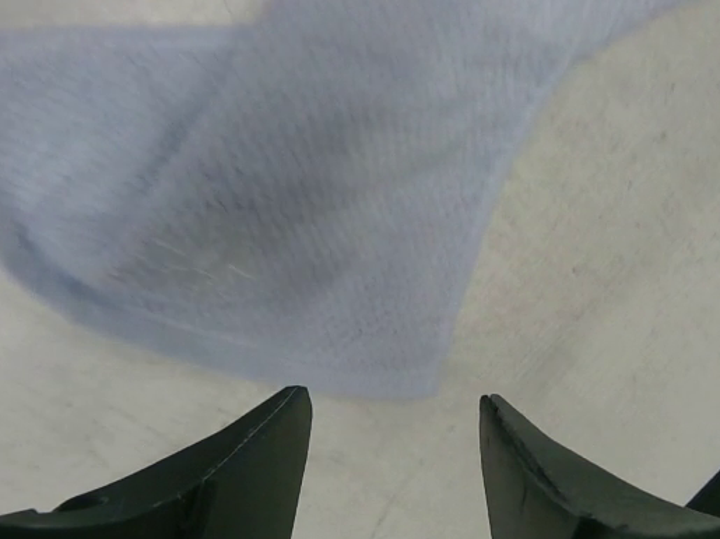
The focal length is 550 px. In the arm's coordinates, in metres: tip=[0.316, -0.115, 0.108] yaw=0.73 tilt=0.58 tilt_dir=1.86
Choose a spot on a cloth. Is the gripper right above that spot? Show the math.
Cloth: at (256, 198)
Going straight down, the gripper lands at: (345, 307)
Error right in the image ~ -0.032 m
Error up in the image ~ 0.046 m
Image right, in the arm's axes = (cos(yaw), sin(yaw)) = (cos(0.73), sin(0.73)) = (0.745, 0.667)
Image up, in the arm's axes = (-sin(yaw), cos(yaw)) = (-0.667, 0.745)
Move = error right * image right + error up * image up = -0.032 * (0.745, 0.667) + 0.046 * (-0.667, 0.745) = (-0.055, 0.013) m
New position = tip + move = (0.316, -0.115) + (-0.055, 0.013) = (0.261, -0.102) m
Length of the move = sqrt((-0.055)**2 + 0.013**2) = 0.057 m
Lined up (within 0.02 m)? 0.057 >= 0.02, so no
